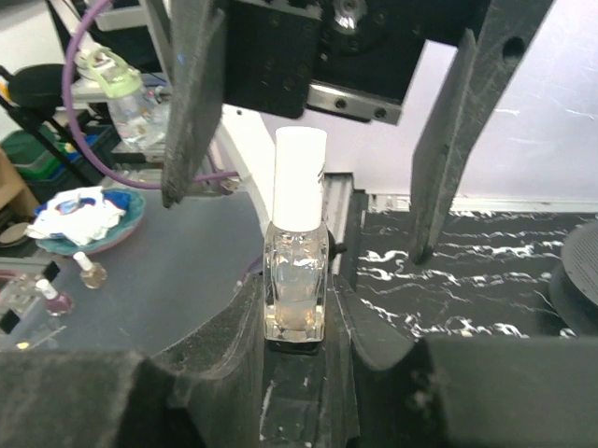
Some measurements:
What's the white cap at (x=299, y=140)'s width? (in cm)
about 1.4cm

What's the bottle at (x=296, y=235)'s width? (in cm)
about 1.9cm

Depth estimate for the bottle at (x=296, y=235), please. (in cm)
about 12.4cm

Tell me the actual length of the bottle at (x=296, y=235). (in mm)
about 68mm

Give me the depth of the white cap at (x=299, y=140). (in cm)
about 11.8cm

